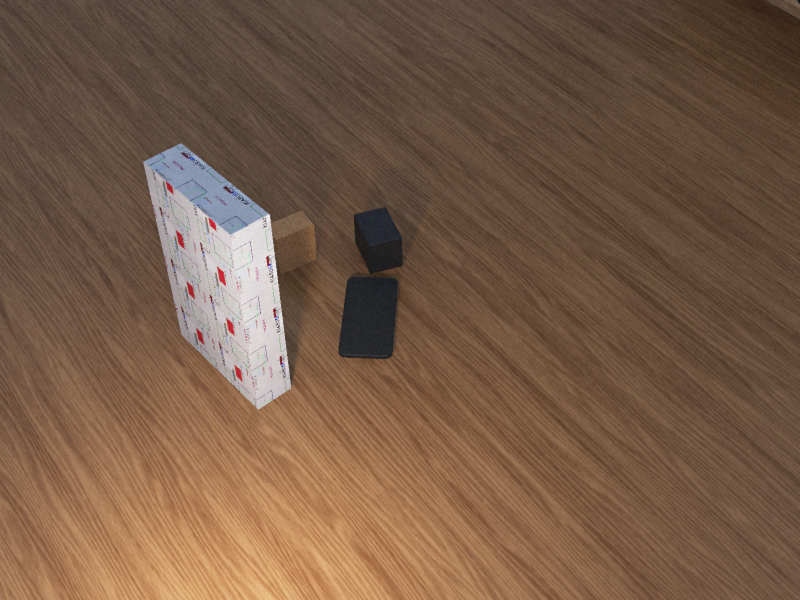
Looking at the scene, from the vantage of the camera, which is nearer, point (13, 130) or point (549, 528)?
point (549, 528)

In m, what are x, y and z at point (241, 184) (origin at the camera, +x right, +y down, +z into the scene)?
(-0.264, -0.192, 1.831)

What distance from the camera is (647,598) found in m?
1.287

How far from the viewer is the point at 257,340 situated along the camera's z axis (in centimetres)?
140.8

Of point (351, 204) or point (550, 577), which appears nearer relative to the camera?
point (550, 577)

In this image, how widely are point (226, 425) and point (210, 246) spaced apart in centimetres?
27.3

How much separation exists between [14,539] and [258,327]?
395 mm

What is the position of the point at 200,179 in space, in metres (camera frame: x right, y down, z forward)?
(-0.243, -0.147, 1.339)

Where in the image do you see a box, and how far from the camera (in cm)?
(293, 242), 164.9 cm

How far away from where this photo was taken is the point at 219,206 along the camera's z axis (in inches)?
51.28

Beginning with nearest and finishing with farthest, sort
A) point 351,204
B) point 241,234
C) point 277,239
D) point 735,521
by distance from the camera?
point 241,234 < point 735,521 < point 277,239 < point 351,204

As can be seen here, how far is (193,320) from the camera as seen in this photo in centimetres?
151.7

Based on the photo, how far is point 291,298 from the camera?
1642 millimetres

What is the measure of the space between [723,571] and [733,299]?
468 millimetres

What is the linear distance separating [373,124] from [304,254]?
373mm

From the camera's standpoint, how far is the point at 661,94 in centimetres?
200.0

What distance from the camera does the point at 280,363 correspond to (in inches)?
57.83

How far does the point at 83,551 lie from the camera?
133.9 centimetres
